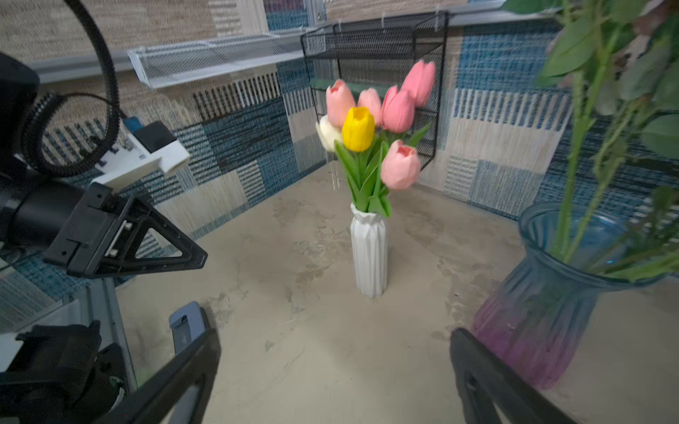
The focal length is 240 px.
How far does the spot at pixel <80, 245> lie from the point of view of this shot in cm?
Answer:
19.0
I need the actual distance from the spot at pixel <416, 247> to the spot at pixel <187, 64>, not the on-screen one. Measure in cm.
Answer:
62.2
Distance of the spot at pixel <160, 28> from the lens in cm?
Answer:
49.5
